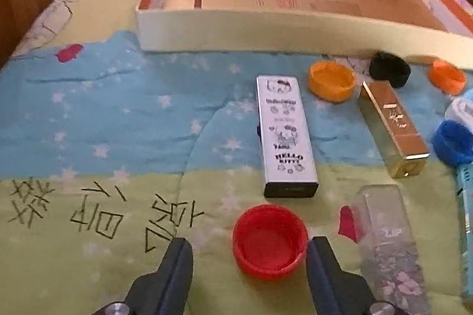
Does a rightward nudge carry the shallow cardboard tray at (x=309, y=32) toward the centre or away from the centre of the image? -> Away from the centre.
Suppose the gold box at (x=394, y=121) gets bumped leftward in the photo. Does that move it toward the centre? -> Yes.
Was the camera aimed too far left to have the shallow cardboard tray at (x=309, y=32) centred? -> Yes.
